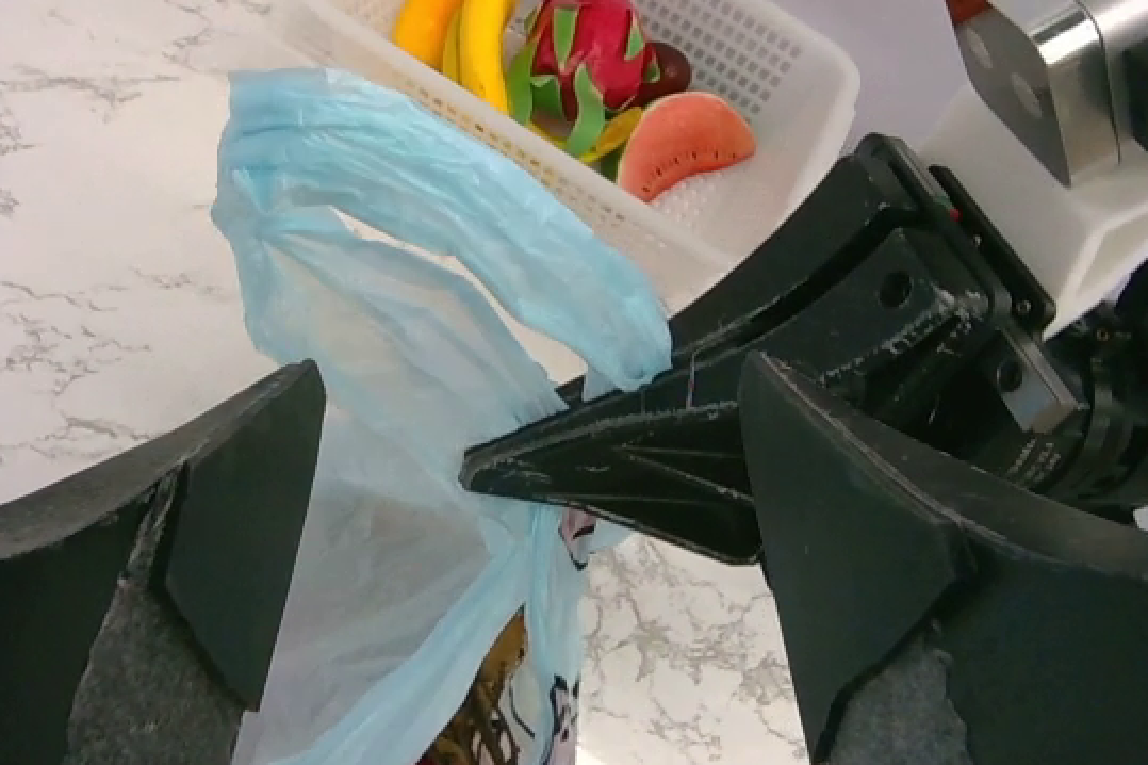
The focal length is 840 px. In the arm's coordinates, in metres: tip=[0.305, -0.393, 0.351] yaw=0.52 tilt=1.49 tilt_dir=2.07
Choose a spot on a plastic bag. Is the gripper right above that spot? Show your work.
Plastic bag: pixel (369, 293)
Spot straight below the gripper: (371, 683)
Gap right in the picture ≈ -0.029 m
Gap up in the picture ≈ 0.033 m
Picture right, in the arm's axes = (cos(yaw), sin(yaw)) = (cos(0.52), sin(0.52)) = (0.868, 0.497)
Picture up, in the arm's axes = (-sin(yaw), cos(yaw)) = (-0.497, 0.868)
Move = gap right × picture right + gap up × picture up = -0.029 × (0.868, 0.497) + 0.033 × (-0.497, 0.868) = (-0.042, 0.014) m
New position = tip + move = (0.305, -0.393) + (-0.042, 0.014) = (0.263, -0.379) m
Distance to move = √((-0.042)² + 0.014²) = 0.044 m
Lined up (within 0.02 m)? 0.044 ≥ 0.02, so no
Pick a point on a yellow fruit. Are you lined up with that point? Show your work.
Yellow fruit: pixel (488, 7)
Spot straight below the gripper: (371, 683)
Gap right in the picture ≈ 0.025 m
Gap up in the picture ≈ 0.386 m
Picture right, in the arm's axes = (cos(yaw), sin(yaw)) = (cos(0.52), sin(0.52)) = (0.868, 0.497)
Picture up, in the arm's axes = (-sin(yaw), cos(yaw)) = (-0.497, 0.868)
Move = gap right × picture right + gap up × picture up = 0.025 × (0.868, 0.497) + 0.386 × (-0.497, 0.868) = (-0.170, 0.347) m
New position = tip + move = (0.305, -0.393) + (-0.170, 0.347) = (0.135, -0.046) m
Distance to move = √((-0.170)² + 0.347²) = 0.386 m
Lined up (within 0.02 m)? 0.386 ≥ 0.02, so no
